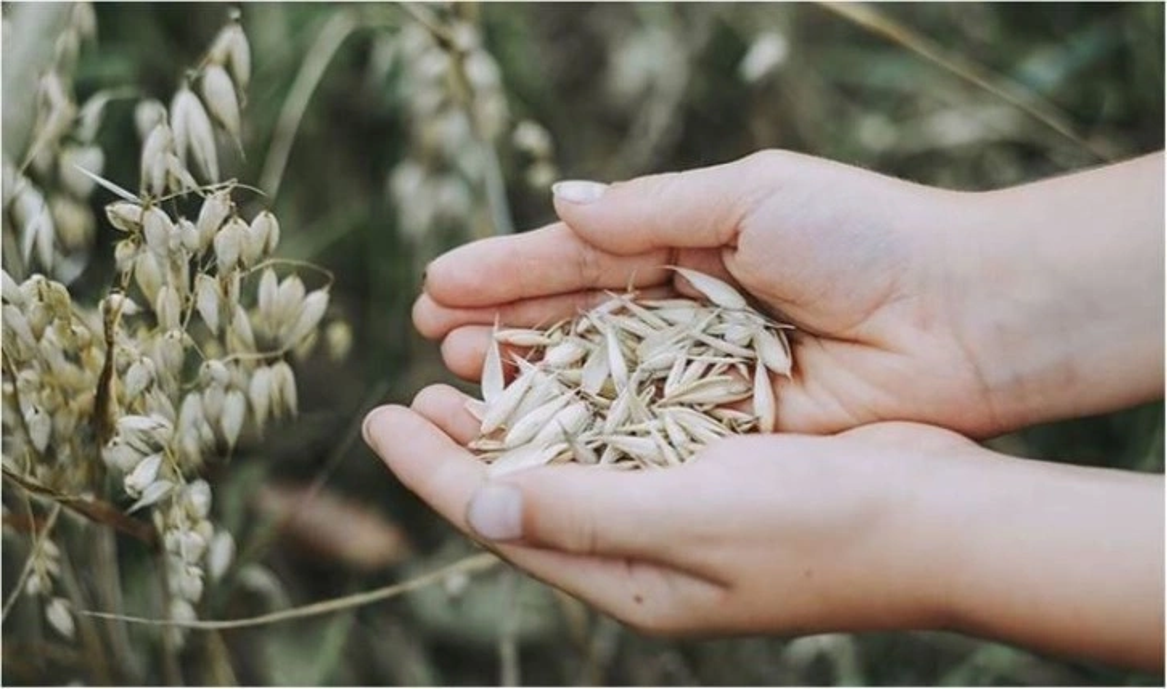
From the viewpoint of this photo, point (1052, 322) is 669 millimetres away.
From the viewpoint of this photo, the pile of oat grain is 666 millimetres away.
From the viewpoint of this photo, point (770, 209) is 665 millimetres away.
From the viewpoint of this photo, point (775, 458) is 606 millimetres away.
